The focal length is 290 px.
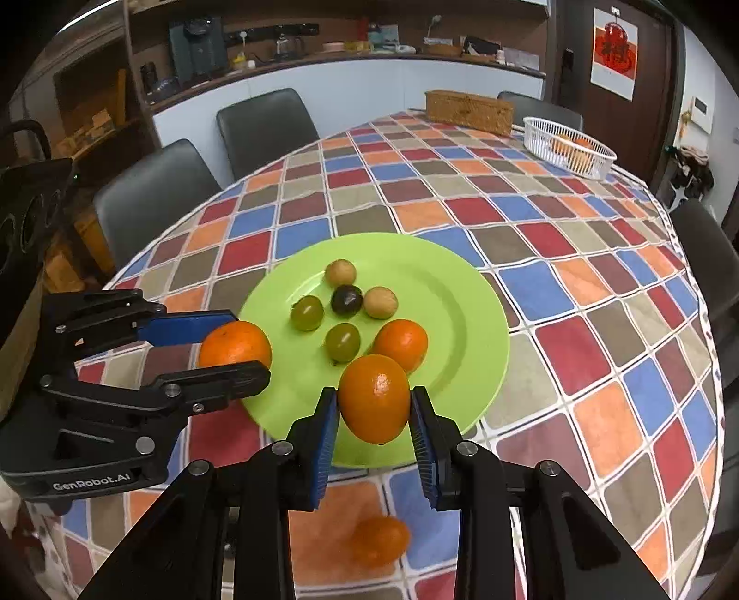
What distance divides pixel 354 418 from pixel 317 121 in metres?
1.38

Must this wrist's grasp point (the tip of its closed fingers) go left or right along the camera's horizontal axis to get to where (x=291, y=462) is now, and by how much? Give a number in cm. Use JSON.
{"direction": "left", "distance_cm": 2.6}

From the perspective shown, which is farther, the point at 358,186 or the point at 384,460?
the point at 358,186

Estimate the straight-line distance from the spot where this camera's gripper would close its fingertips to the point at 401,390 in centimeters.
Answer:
2.1

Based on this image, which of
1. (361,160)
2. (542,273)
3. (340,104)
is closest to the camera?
(542,273)

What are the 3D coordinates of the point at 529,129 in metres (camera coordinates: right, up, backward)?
(0.373, 0.454, -0.497)

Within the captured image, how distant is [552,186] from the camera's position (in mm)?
410

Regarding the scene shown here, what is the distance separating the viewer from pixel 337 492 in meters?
0.16

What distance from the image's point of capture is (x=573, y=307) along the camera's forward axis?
9.40 inches

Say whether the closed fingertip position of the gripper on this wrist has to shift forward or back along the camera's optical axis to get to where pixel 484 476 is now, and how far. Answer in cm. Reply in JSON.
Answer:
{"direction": "back", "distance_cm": 6.4}

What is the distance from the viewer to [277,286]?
0.25m

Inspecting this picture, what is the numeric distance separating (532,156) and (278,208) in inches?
22.59

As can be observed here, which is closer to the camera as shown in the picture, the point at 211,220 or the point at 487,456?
the point at 487,456

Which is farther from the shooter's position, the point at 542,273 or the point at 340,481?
the point at 542,273

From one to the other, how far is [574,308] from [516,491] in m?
0.24

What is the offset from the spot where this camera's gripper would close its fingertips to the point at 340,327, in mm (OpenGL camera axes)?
(-25, 30, -75)

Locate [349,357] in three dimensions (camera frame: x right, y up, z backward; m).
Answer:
(-0.018, -0.028, -0.203)

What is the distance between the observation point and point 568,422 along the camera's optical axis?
0.563 ft

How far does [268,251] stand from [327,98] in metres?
1.21

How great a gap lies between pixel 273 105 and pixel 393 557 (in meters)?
1.22

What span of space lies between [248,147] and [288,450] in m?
1.05

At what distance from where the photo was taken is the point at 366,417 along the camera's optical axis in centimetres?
10.9

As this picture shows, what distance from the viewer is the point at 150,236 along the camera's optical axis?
0.61 meters

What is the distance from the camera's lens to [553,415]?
0.18 m

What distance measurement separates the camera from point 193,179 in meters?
0.65

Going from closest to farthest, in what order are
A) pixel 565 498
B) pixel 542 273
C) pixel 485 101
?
pixel 565 498, pixel 542 273, pixel 485 101

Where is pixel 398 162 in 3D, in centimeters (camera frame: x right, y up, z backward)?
(4.5, 28.2, -46.1)
